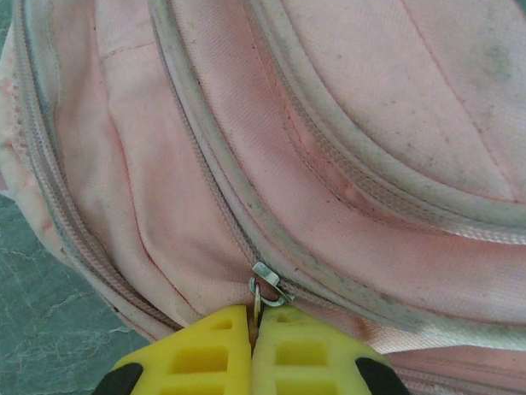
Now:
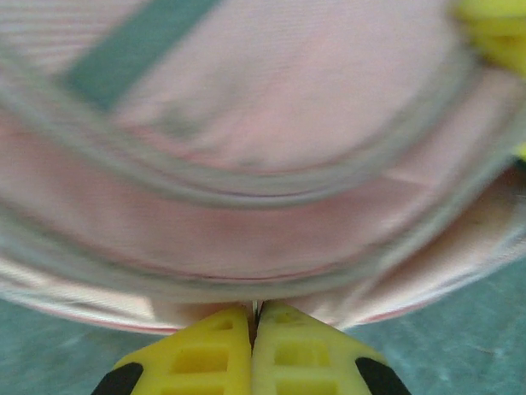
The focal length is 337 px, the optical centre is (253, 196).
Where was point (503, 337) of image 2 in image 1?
out of view
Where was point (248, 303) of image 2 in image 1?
moved
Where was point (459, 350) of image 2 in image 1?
out of view
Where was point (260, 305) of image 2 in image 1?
on the gripper
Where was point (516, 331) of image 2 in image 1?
out of view
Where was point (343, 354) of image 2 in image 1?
on the gripper
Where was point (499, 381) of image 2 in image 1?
out of view
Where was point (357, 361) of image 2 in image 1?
on the gripper
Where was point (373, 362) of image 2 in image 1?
on the gripper
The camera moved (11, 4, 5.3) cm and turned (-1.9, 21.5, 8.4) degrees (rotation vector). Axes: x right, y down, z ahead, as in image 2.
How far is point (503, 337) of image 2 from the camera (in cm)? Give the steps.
In image 1: out of view, so can't triangulate
Depth: about 16.9 cm
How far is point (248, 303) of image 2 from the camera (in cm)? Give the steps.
In image 1: it moved, so can't triangulate
Depth: about 8.8 cm
